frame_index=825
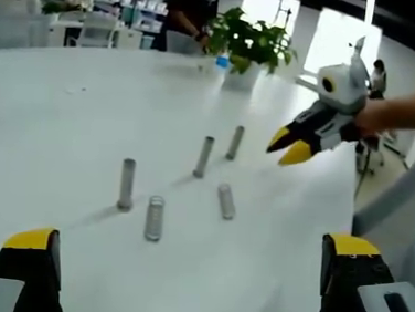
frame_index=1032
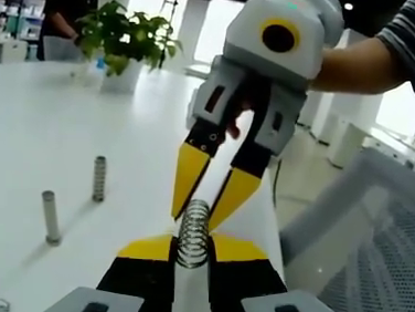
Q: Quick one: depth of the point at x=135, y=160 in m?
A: roughly 0.375 metres
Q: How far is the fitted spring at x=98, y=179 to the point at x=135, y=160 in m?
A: roughly 0.130 metres
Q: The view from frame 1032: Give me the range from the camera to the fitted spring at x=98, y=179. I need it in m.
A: roughly 0.246 metres
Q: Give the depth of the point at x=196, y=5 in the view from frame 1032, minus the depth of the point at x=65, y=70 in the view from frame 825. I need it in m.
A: 3.826 metres
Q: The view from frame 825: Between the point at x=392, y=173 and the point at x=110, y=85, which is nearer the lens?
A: the point at x=110, y=85
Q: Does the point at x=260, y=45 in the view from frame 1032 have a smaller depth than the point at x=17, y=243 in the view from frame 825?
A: no
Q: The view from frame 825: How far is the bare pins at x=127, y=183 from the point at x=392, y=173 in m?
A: roughly 4.378 metres
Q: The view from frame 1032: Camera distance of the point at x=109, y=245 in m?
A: roughly 0.206 metres
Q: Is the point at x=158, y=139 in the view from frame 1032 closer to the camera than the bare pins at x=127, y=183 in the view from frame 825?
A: no
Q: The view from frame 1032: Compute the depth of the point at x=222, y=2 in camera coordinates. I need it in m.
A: roughly 4.297 metres
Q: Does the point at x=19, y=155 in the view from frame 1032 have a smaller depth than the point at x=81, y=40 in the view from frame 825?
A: yes
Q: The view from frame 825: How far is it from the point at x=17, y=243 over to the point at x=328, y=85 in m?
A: roughly 0.376 metres
